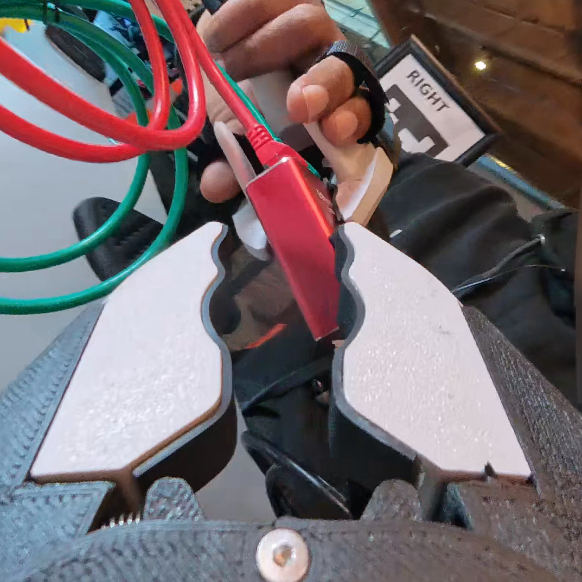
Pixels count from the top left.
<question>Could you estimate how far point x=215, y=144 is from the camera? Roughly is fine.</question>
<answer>20 centimeters</answer>
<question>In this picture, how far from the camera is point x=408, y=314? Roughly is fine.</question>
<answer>9 centimeters</answer>
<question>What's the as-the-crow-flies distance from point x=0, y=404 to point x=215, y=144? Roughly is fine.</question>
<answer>16 centimeters</answer>
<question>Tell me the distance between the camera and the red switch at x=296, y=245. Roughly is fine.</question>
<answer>15 centimeters</answer>
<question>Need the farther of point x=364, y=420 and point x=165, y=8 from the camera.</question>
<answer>point x=165, y=8</answer>
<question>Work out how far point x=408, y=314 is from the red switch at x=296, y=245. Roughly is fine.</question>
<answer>6 centimeters</answer>
